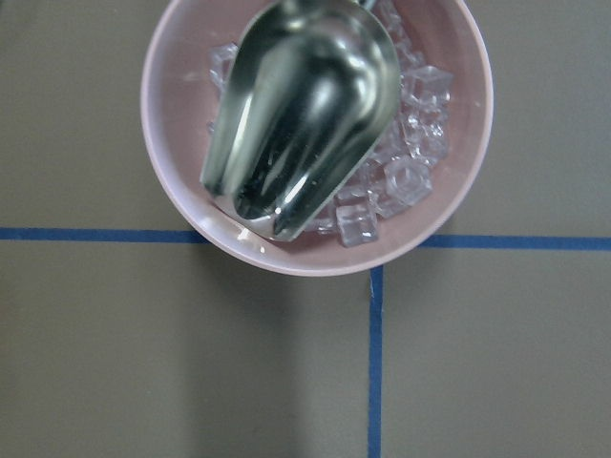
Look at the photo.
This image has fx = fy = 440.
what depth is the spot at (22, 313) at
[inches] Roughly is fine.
14 in.
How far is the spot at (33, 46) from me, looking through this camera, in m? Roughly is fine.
0.36 m.
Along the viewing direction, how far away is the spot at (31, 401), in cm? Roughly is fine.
36 cm.
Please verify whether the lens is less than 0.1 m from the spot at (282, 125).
No.
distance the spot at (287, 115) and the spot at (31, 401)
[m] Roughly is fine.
0.31 m.
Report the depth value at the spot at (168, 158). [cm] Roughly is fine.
27 cm.
